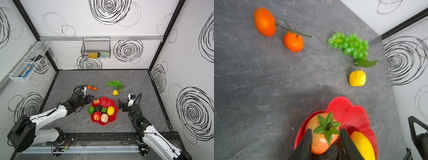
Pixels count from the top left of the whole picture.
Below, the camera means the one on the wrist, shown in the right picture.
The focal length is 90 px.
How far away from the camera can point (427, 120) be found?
0.454m

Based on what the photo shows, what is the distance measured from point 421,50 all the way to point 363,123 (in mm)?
617

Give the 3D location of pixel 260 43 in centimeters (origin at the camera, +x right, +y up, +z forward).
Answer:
(-11.9, 6.7, 18.7)

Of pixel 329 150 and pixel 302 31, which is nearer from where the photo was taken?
pixel 329 150

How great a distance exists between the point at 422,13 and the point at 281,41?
797 millimetres

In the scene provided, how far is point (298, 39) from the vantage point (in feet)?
0.660

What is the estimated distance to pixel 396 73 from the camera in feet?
1.938

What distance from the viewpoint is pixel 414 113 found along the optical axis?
0.500 meters

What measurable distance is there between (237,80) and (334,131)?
0.568 feet

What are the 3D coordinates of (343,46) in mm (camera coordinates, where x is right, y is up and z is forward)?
(78, 107, 308)

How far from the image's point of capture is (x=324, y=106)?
0.236 meters

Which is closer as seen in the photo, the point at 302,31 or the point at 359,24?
the point at 302,31

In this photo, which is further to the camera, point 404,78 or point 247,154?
point 404,78

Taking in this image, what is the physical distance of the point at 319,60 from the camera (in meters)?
0.260

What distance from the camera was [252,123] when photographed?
154 mm

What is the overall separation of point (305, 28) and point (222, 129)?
0.255 m

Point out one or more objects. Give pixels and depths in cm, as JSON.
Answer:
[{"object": "dark grey slate-look tabletop", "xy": [268, 83], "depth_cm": 17.9}]

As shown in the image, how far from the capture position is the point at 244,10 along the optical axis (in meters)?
0.185
